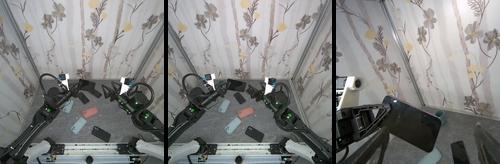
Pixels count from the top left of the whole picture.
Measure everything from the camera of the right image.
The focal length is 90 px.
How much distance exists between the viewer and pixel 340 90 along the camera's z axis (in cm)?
24.7

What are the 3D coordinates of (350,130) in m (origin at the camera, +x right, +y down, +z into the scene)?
(-0.133, 0.092, 0.213)

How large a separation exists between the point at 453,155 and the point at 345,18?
3.191 feet

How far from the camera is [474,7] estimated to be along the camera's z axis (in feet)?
1.346

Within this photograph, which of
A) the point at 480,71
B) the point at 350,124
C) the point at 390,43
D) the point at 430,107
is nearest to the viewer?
the point at 350,124

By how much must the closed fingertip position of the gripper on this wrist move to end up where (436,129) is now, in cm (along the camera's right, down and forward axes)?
(2.9, 4.8, 10.2)

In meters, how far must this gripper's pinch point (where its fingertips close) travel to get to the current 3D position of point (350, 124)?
0.196

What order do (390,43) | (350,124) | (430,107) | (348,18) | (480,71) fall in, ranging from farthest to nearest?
(430,107)
(390,43)
(348,18)
(480,71)
(350,124)

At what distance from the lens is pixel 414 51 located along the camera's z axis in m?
0.800

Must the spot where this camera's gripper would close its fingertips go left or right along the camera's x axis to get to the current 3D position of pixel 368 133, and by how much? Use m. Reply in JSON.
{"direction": "left", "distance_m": 0.116}

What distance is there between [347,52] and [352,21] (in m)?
0.196

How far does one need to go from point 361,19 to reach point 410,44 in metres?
0.355

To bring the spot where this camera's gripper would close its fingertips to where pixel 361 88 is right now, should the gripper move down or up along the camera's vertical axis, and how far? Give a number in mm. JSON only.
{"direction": "up", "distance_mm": 32}

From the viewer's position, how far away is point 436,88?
81.8 centimetres

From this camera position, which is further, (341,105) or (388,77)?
(388,77)

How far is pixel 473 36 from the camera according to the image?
0.463 m

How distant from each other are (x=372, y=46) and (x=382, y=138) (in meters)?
0.770

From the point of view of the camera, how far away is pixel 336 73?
615 millimetres

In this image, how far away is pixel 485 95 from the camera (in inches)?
21.72

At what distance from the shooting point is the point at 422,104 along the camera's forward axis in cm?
103.1

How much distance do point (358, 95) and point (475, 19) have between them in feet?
1.901

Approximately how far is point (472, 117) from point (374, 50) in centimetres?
84.8

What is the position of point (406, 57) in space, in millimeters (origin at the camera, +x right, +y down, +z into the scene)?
(-100, -217, 891)

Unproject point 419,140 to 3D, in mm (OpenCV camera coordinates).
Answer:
(6, 115, 202)

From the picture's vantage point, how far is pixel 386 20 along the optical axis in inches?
31.13

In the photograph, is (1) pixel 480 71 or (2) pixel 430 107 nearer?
(1) pixel 480 71
